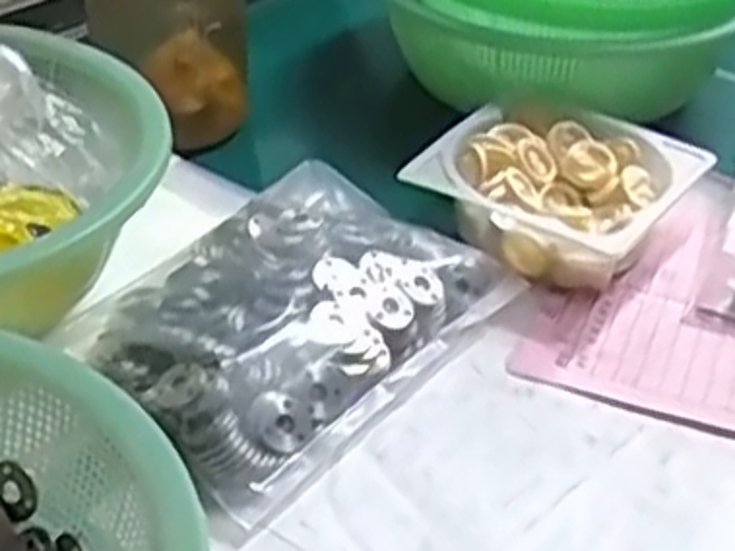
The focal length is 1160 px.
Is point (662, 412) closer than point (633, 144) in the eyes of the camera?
Yes

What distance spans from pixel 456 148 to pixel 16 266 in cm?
18.0

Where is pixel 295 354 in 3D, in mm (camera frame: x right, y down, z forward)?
(-23, 25, 370)

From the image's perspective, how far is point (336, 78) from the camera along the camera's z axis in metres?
0.601

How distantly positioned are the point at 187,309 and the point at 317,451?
70 mm

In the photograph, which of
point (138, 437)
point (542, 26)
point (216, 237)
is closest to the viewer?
point (138, 437)

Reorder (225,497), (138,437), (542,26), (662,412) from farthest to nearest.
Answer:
(542,26) → (662,412) → (225,497) → (138,437)

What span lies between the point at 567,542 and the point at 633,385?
7.7cm

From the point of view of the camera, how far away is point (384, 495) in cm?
34.7

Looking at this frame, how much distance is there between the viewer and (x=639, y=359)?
0.402 meters

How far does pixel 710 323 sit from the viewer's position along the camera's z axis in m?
0.420

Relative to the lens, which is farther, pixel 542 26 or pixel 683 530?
pixel 542 26

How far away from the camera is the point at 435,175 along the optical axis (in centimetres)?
43.6

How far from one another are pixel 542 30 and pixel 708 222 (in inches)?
4.08

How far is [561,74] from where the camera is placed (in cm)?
48.7

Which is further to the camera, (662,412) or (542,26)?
(542,26)

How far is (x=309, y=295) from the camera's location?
0.383m

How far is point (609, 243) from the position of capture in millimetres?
405

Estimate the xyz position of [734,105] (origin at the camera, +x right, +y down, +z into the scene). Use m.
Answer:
(0.179, -0.083, 0.571)

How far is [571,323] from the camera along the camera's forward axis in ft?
1.367

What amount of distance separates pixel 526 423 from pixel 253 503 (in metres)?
0.095

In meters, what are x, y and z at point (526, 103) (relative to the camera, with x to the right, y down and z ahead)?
(0.069, -0.074, 0.503)

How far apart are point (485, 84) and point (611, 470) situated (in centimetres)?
21.1
